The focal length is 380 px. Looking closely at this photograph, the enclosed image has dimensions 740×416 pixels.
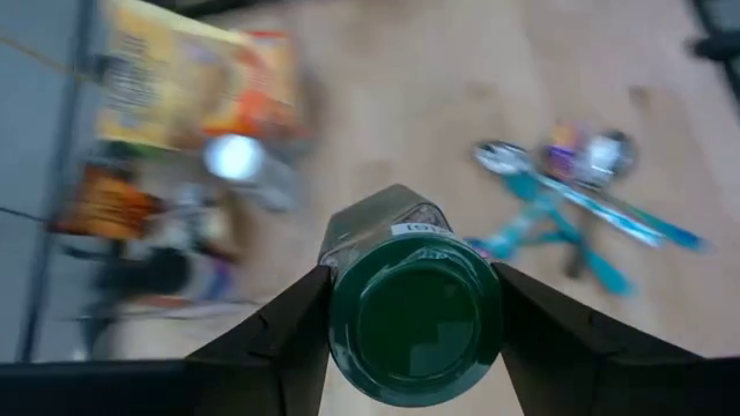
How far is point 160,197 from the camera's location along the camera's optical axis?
477mm

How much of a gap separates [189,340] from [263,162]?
232mm

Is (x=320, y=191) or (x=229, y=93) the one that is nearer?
(x=229, y=93)

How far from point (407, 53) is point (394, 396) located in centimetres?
47.0

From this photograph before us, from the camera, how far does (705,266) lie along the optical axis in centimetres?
35.7

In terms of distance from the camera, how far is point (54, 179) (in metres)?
1.597

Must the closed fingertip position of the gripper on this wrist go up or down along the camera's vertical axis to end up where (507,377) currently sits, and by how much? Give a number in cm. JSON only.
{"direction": "down", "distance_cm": 14.1}

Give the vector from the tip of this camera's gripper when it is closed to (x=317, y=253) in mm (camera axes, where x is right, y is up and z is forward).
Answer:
(-74, -29, 319)

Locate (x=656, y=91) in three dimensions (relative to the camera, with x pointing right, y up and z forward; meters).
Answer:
(0.317, 0.134, 0.415)

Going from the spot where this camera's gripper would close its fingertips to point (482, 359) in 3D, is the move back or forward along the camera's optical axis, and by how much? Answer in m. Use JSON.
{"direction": "back", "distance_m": 0.020}

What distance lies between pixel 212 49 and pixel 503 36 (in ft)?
1.136

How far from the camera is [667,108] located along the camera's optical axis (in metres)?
0.407

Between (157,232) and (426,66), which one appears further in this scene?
(426,66)

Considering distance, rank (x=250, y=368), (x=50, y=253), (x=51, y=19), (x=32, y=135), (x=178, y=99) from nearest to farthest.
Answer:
(x=250, y=368)
(x=178, y=99)
(x=50, y=253)
(x=32, y=135)
(x=51, y=19)

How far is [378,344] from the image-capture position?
86 mm

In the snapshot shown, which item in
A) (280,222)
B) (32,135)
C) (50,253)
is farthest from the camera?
(32,135)

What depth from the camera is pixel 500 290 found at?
91 millimetres

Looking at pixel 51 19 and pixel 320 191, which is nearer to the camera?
pixel 320 191

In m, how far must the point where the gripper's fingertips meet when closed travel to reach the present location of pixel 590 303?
0.335

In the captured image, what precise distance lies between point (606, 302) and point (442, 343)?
353 mm

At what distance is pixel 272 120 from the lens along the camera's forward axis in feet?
1.336

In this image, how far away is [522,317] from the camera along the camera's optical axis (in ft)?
0.268

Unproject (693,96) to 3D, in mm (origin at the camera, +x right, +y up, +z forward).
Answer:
(351, 126, 406)

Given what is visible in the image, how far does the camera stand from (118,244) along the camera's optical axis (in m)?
0.432

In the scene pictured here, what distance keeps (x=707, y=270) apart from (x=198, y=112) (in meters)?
0.536

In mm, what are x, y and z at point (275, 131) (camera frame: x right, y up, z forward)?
(-108, 89, 415)

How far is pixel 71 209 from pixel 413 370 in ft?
1.341
